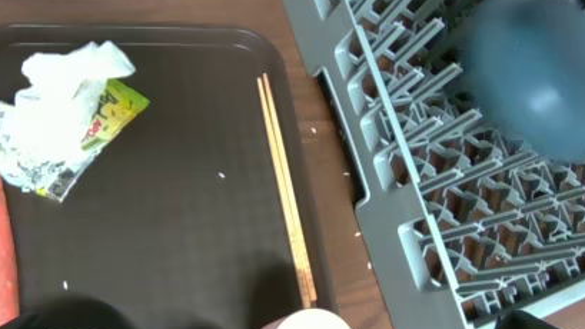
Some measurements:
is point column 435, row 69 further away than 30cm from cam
yep
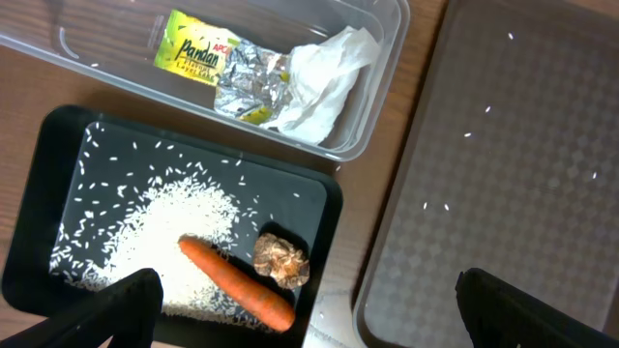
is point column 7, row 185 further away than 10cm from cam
yep
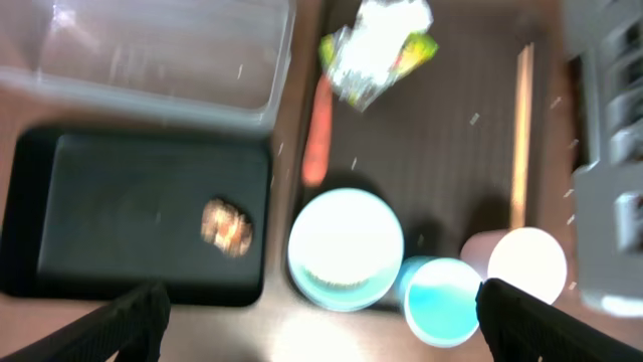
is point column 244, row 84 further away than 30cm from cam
yep
